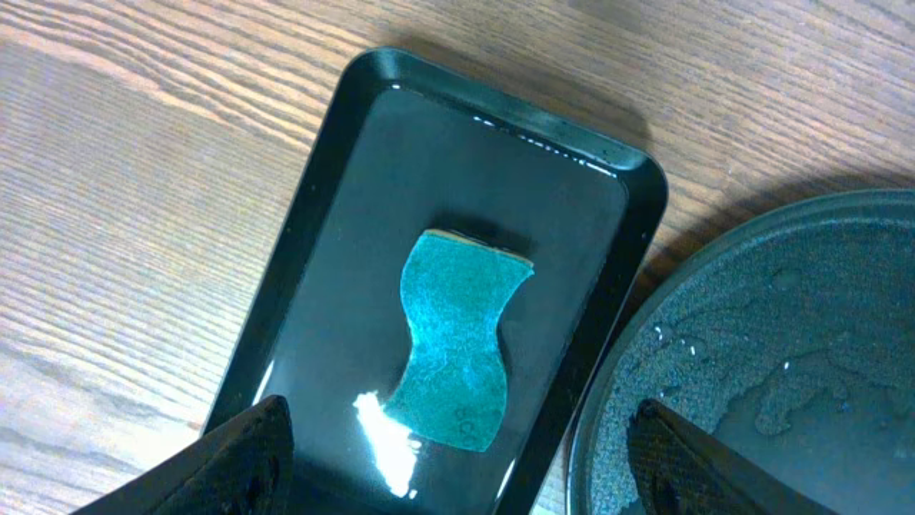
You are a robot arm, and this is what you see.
The distance separating the teal sponge located at 453,344 from the fingertips is 17.1 cm.
From the lens, the small rectangular black tray located at 329,258 is about 29.4 cm away.
With respect to the fingers, the small rectangular black tray located at 329,258 is located on the left.
